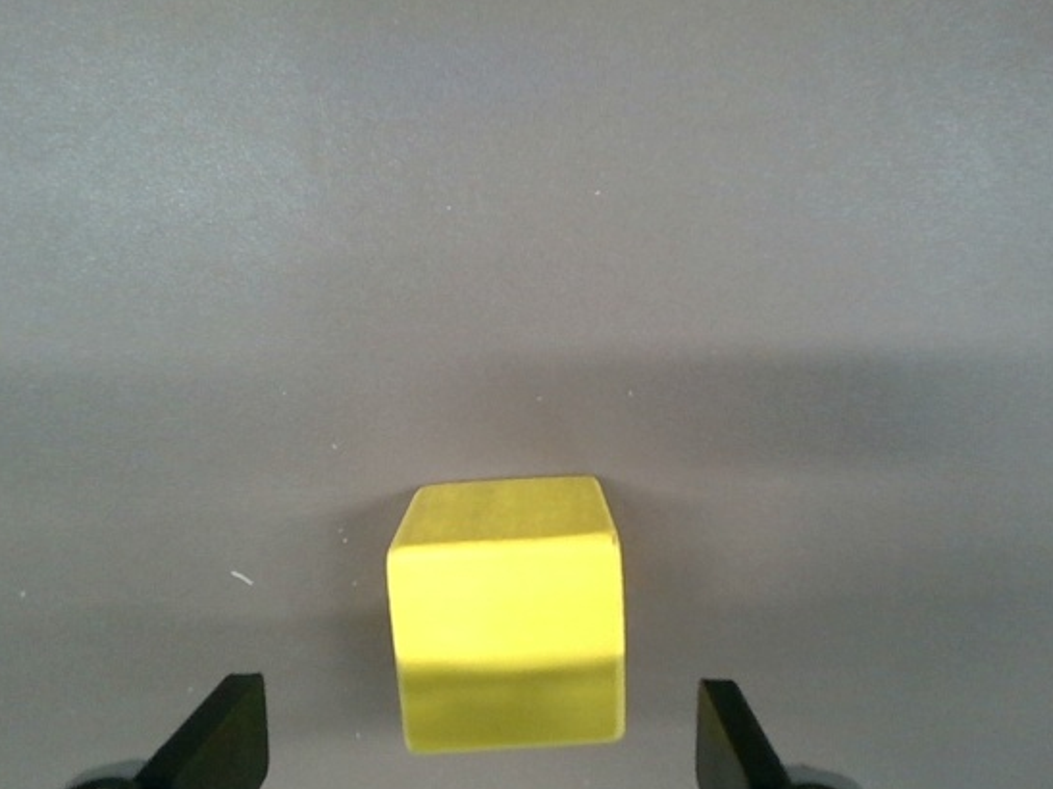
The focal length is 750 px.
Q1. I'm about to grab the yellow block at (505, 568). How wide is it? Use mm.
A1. Something like 49 mm.

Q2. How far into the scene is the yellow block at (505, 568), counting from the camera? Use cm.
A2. Depth: 15.8 cm.

